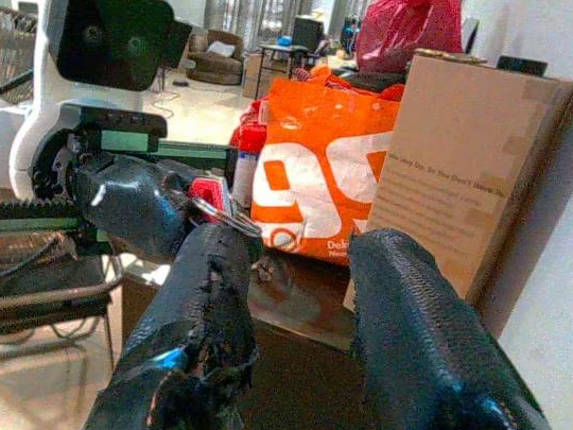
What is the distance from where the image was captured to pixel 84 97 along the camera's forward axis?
165 mm

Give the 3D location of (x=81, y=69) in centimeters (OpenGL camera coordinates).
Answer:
(-7.9, 5.6, -15.8)

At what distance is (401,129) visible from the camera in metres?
0.578

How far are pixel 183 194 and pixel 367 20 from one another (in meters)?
1.193

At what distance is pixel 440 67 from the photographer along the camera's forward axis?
53.5 cm

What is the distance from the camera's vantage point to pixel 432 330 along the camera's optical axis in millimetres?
65

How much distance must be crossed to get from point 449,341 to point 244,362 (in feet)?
0.104

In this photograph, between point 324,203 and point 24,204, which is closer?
point 24,204

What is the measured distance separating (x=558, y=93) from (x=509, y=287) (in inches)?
10.06

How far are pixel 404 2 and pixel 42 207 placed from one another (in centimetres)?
110.4

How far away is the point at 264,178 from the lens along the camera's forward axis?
31.06 inches

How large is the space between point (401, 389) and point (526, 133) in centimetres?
50.9

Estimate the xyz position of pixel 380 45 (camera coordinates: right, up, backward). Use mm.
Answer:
(233, 424, -1061)

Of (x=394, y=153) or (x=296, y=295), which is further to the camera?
(x=296, y=295)

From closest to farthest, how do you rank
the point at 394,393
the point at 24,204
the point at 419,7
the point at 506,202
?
the point at 394,393
the point at 24,204
the point at 506,202
the point at 419,7

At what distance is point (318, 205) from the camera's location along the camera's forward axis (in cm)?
74.9

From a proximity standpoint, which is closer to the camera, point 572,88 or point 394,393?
point 394,393

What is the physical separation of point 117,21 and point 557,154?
58.9 centimetres

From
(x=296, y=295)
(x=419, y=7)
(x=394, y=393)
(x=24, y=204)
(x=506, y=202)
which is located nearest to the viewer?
(x=394, y=393)

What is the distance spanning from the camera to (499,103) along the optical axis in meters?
0.502

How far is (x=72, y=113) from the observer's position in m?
0.158

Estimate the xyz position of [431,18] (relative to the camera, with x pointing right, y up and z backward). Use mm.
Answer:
(345, 470, -1019)

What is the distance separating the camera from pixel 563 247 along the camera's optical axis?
1.599 feet
